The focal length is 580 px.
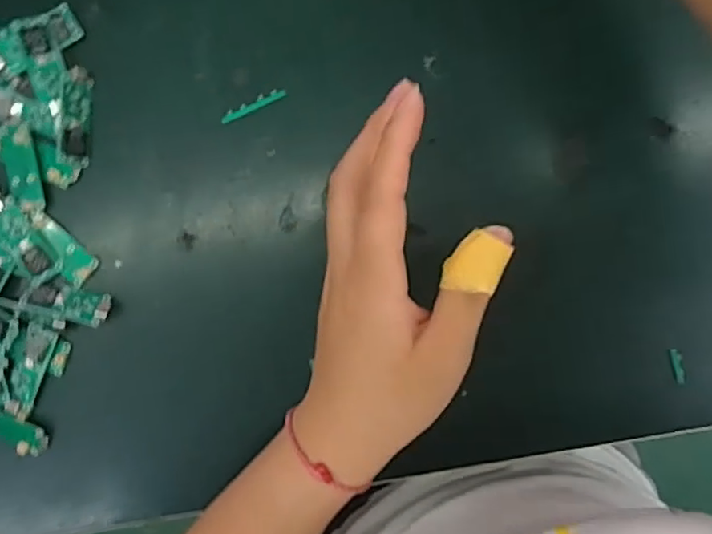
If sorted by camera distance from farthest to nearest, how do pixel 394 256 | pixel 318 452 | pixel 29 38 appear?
pixel 29 38 → pixel 318 452 → pixel 394 256

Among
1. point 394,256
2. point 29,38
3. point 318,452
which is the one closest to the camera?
point 394,256

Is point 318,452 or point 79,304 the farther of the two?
point 79,304

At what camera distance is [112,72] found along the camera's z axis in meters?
0.31

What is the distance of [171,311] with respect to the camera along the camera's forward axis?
0.32m

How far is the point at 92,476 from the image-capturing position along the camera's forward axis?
32.7 cm

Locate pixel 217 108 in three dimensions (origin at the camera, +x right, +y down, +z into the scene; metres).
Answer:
(-0.078, -0.088, 0.319)

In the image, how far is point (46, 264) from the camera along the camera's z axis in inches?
12.13

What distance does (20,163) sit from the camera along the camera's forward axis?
0.31 metres

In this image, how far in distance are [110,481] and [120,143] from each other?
7.82 inches

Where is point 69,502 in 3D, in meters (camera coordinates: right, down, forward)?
(-0.170, 0.139, 0.323)

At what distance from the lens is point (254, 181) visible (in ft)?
1.06

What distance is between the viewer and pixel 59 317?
0.999 ft

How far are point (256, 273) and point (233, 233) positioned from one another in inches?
1.01

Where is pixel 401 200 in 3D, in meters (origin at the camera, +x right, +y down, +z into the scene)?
(0.016, -0.025, 0.224)

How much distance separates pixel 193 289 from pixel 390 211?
0.15 m

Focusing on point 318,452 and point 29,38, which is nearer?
point 318,452

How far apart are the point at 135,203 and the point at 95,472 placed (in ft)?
0.53

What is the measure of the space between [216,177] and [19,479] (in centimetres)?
21.0

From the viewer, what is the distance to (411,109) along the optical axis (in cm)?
22.0

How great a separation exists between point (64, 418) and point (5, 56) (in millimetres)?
207

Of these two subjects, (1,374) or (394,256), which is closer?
(394,256)

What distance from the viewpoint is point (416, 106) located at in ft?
0.72
